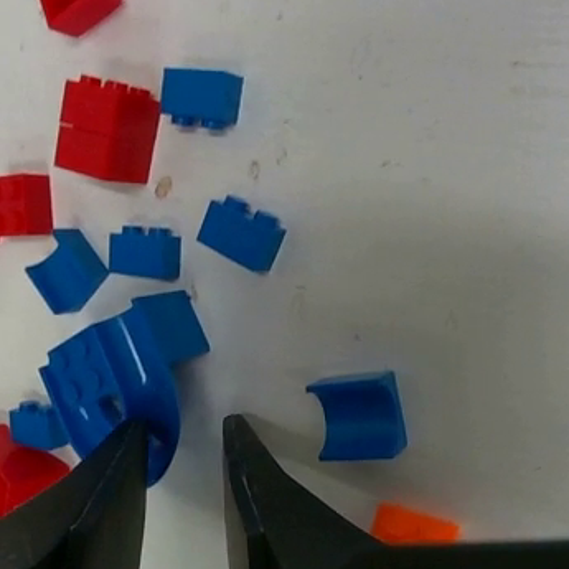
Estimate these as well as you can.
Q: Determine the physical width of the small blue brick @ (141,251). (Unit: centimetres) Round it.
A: Probably around 1 centimetre.
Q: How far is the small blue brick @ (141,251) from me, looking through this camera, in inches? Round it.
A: It's about 6 inches away.
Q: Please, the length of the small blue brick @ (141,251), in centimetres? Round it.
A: Around 2 centimetres long.
